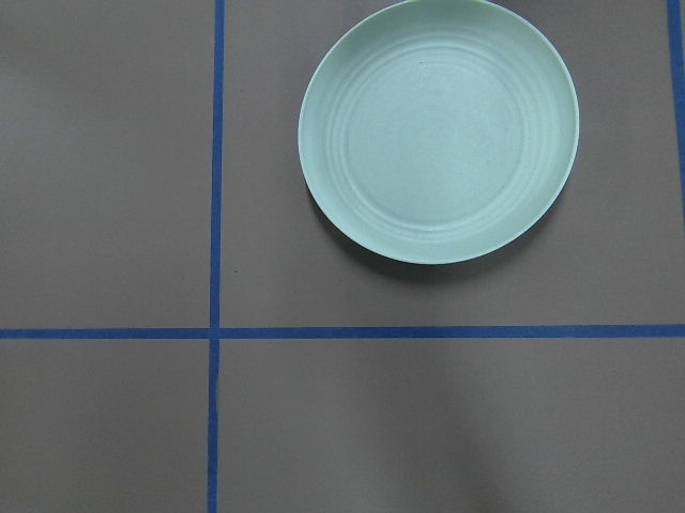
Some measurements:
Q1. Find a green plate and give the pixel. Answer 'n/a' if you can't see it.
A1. <440, 129>

